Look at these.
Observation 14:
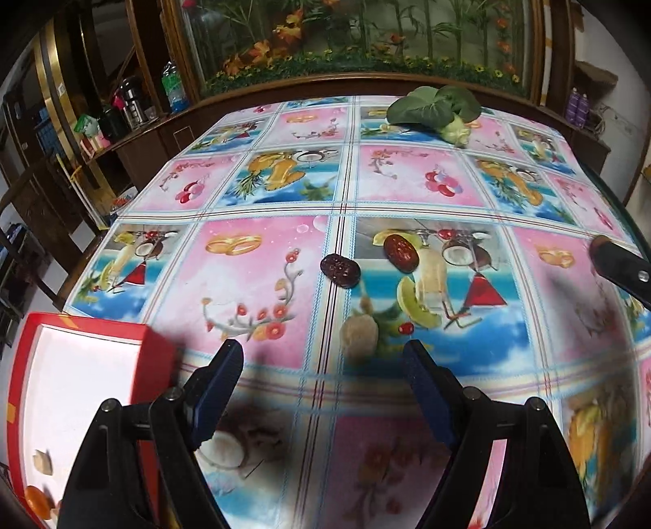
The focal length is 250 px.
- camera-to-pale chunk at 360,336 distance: 12.6cm
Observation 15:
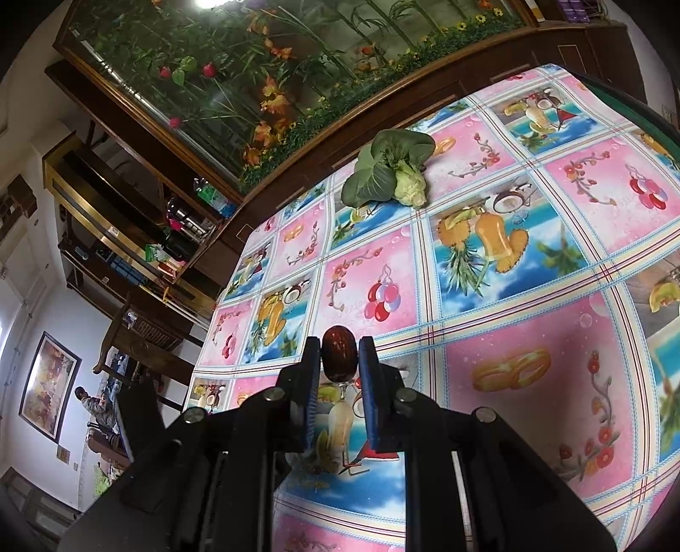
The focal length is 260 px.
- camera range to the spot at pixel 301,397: 7.8cm
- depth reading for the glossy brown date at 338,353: 11.7cm
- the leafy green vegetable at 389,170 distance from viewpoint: 27.0cm
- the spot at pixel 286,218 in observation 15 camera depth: 51.8cm
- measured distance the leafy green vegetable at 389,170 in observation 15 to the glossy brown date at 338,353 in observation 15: 22.6cm
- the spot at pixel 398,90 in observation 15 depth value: 82.3cm
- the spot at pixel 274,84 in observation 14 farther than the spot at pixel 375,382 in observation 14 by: 76.4cm
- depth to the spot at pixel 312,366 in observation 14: 13.2cm
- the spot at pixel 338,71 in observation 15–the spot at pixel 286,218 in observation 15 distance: 86.0cm
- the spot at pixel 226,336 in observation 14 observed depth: 14.9cm
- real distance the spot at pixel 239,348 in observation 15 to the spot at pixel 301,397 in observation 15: 33.8cm
